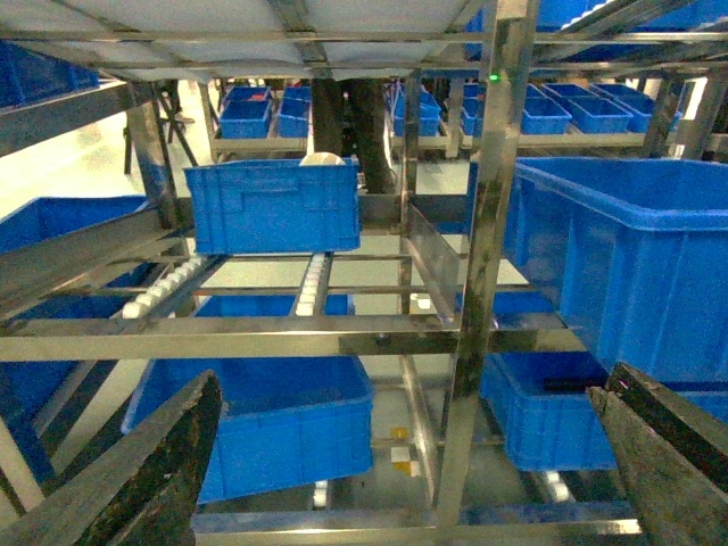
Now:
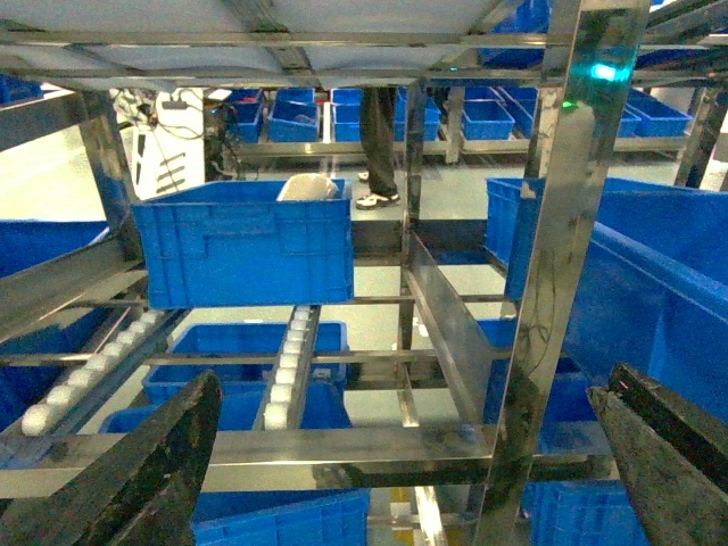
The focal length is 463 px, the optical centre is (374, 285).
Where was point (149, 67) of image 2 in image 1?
[200, 59]
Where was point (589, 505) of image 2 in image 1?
[549, 409]
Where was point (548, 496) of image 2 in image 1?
[517, 404]
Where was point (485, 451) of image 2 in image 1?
[455, 327]
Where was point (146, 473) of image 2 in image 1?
on the gripper
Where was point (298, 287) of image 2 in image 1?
[316, 236]
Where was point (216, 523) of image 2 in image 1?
[252, 415]
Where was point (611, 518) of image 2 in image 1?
[567, 421]
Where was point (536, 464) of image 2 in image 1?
[492, 337]
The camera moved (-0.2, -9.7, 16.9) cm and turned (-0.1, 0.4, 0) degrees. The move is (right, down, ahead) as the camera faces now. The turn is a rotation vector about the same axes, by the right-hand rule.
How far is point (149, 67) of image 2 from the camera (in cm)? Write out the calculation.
Same point in image 1: (200, 59)
Lens distortion: small
With the camera's turn undone = (200, 59) rotated by (0.1, -0.4, 0) degrees = (196, 57)
Disparity in x = 196 - 149 = 47 px
Pixels from centre = 196 - 374 = -178 px
Depth = (focal length * move right - pixels from centre * move ahead) / disparity = (463 * (-0.2) - (-178) * 16.9) / 47 = (-92.6 - (-3008.2)) / 47 = 2915.6 / 47 = 62.0 cm
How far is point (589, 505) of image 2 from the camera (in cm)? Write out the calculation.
Same point in image 1: (549, 409)
Lens distortion: small
With the camera's turn undone = (549, 409) rotated by (0.1, -0.4, 0) degrees = (545, 408)
Disparity in y = 408 - 505 = -97 px
Pixels from centre = 408 - 285 = 123 px
Depth = (focal length * move down - pixels from centre * move ahead) / disparity = (463 * (-9.7) - 123 * 16.9) / (-97) = (-4491.1 - 2078.7) / (-97) = -6569.8 / (-97) = 67.7 cm
